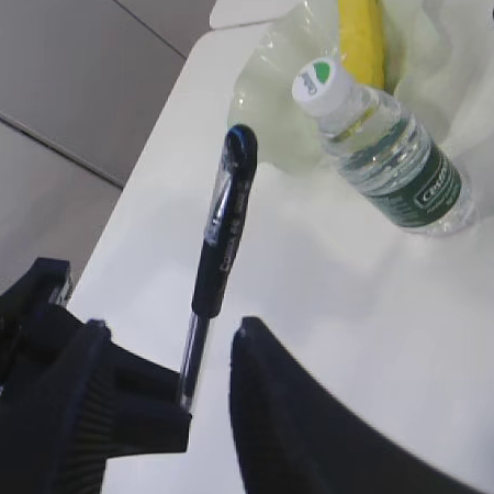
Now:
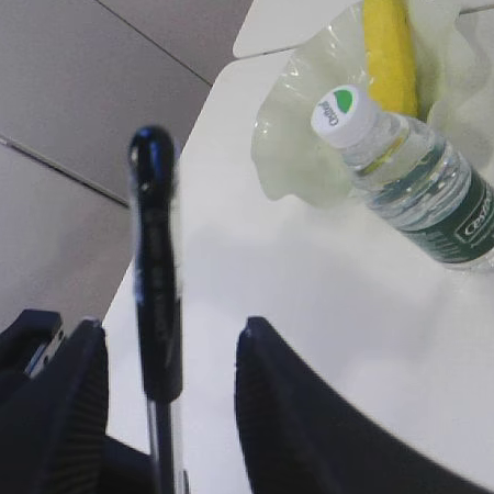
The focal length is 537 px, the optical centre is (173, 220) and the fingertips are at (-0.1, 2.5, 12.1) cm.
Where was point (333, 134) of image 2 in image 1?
[311, 103]
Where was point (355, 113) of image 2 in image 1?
[332, 84]
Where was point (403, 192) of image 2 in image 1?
[370, 160]
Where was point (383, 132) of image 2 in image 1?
[356, 103]
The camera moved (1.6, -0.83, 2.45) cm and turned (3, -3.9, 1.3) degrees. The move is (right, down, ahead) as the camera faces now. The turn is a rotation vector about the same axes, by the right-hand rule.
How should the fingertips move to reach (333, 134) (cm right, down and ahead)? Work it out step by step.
Match in image 1: (311, 103)
Lens distortion: small
Without the rotation = (311, 103) rotated by (-3, 3.9, -1.3) degrees = (347, 127)
Shift in x = 347 - 333 = 14 px
Pixels from centre = 347 - 173 = 174 px
Depth = (focal length * move right - pixels from centre * move ahead) / shift = (537 * 1.6 - 174 * 2.45) / 14 = (859.2 - 426.3) / 14 = 432.9 / 14 = 30.9 cm
Right of the camera = (x - centre x) * depth / focal length = (333 - 173) * 30.9 / 537 = 9.2 cm
Down from the camera = (y - centre y) * depth / focal length = (134 - 220) * 30.9 / 537 = -4.9 cm
From the fingertips = (right, down, depth) - fingertips = (9.2, -4.9, 30.9) - (-0.1, 2.5, 12.1) = (9.3, -7.4, 18.8) cm
Would closing now pinch that exact spot? no
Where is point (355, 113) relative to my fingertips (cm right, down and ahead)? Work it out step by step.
Match in image 1: (332, 84)
Lens distortion: small
Without the rotation = (332, 84) rotated by (-3, 3.9, -1.3) degrees = (368, 107)
Shift in x = 368 - 355 = 13 px
Pixels from centre = 368 - 173 = 195 px
Depth = (focal length * move right - pixels from centre * move ahead) / shift = (537 * 1.6 - 195 * 2.45) / 13 = (859.2 - 477.75) / 13 = 381.45 / 13 = 29.3 cm
Right of the camera = (x - centre x) * depth / focal length = (355 - 173) * 29.3 / 537 = 9.9 cm
Down from the camera = (y - centre y) * depth / focal length = (113 - 220) * 29.3 / 537 = -5.8 cm
From the fingertips = (right, down, depth) - fingertips = (9.9, -5.8, 29.3) - (-0.1, 2.5, 12.1) = (10.0, -8.3, 17.2) cm
Would closing now pinch that exact spot? no
